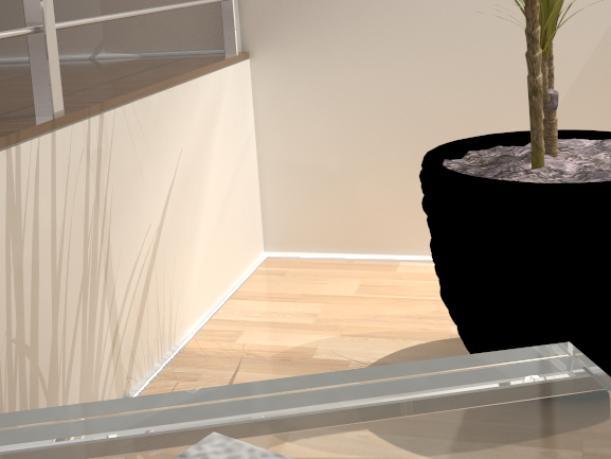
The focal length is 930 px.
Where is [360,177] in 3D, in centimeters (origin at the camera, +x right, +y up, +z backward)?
(11, 11, -196)

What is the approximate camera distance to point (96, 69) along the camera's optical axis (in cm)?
179

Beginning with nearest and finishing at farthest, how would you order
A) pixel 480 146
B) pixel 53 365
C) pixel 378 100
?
pixel 53 365
pixel 480 146
pixel 378 100

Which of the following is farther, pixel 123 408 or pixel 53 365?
pixel 53 365

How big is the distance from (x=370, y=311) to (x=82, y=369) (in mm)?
603

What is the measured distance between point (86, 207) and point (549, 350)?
0.86m

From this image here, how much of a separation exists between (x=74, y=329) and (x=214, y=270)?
0.53 meters

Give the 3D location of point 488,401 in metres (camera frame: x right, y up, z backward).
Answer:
(0.09, -0.09, -0.50)

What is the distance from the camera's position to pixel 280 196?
202 centimetres

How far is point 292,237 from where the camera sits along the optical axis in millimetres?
2037

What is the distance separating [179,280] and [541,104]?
27.0 inches

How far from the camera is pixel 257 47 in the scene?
193 centimetres

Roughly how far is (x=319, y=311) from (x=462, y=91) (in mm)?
521

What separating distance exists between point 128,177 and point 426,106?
28.2 inches

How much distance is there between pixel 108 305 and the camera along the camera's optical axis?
136cm

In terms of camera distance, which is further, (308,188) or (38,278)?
(308,188)

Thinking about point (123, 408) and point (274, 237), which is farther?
point (274, 237)

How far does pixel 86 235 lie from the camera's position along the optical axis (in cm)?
129

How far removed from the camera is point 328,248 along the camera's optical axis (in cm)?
202

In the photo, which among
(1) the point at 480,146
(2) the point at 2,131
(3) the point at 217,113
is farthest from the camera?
(3) the point at 217,113

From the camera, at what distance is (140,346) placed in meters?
1.47

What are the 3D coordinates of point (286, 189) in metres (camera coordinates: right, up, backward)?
(-0.04, 0.09, -2.01)

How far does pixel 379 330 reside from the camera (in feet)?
5.37
